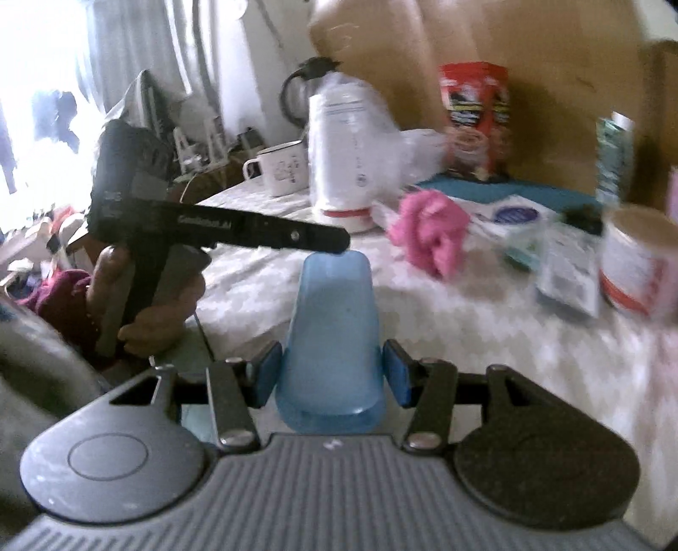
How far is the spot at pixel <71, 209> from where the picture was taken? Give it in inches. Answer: It's roughly 58.9 in from the lens.
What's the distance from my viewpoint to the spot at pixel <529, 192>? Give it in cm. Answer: The depth is 35.5 cm.
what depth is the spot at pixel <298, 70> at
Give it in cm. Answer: Somewhere near 59.8 cm.
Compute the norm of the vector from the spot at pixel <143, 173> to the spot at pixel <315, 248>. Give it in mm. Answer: Around 137 mm, point to point.
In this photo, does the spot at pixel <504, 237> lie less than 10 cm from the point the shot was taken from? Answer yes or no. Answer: no
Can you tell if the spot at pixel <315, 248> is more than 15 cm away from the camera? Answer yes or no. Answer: yes
